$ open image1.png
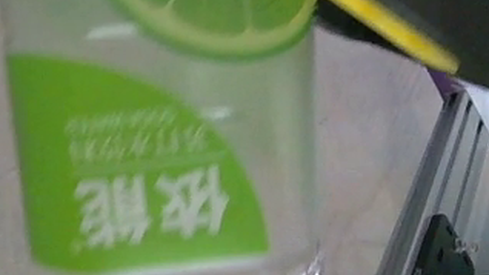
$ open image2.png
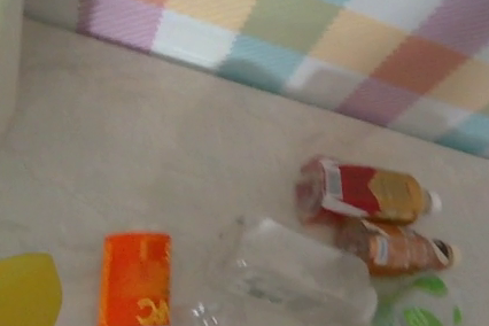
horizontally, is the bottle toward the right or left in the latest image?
Right.
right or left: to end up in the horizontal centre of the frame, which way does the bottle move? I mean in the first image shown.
Right.
